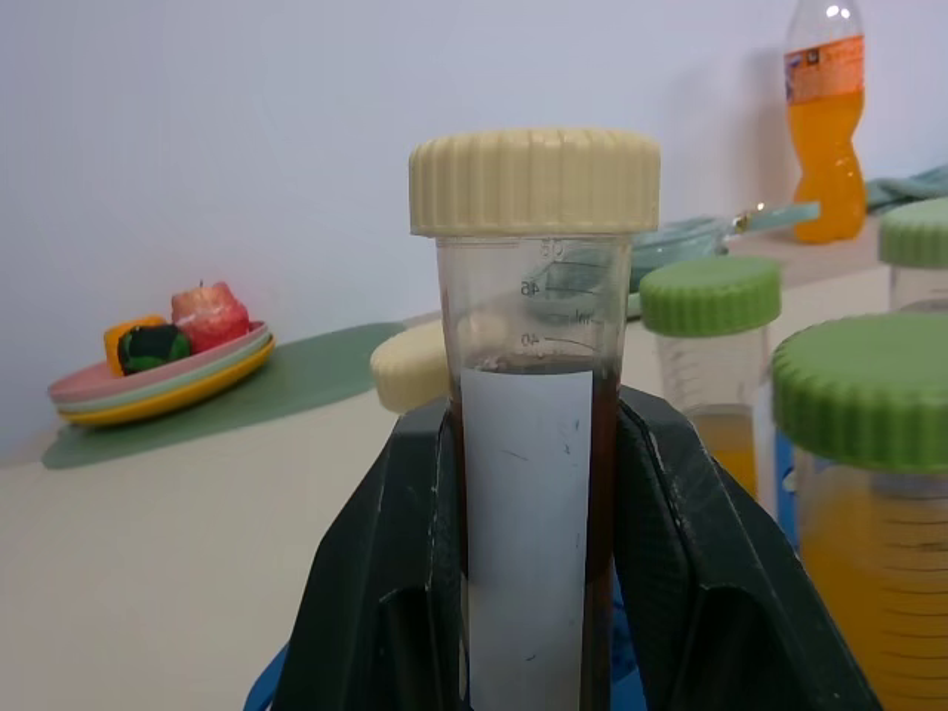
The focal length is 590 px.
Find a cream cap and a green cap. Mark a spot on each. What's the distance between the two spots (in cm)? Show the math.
Cream cap: pixel (522, 181), depth: about 6.4 cm
Green cap: pixel (861, 384), depth: about 8.2 cm
Difference in the image plane: about 5.4 cm
Depth difference = 8.2 - 6.4 = 1.8 cm
Distance = sqrt(difference in the image plane^2 + depth difference^2) = sqrt(5.4^2 + 1.8^2) = 5.7 cm
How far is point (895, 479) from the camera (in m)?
0.09
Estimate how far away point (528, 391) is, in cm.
7.2
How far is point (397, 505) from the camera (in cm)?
6.7
